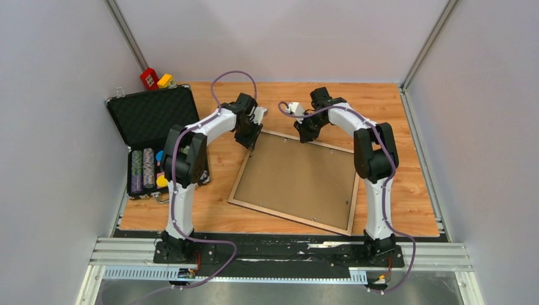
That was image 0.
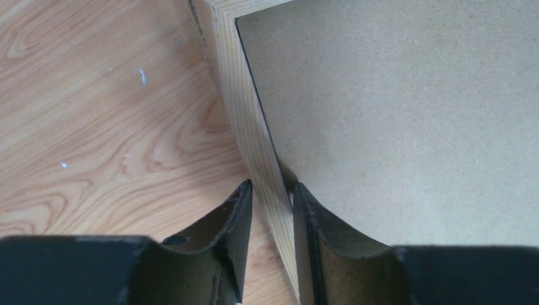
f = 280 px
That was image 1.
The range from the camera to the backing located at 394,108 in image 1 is 14.3 cm.
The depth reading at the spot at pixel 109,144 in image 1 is 13.5 cm.
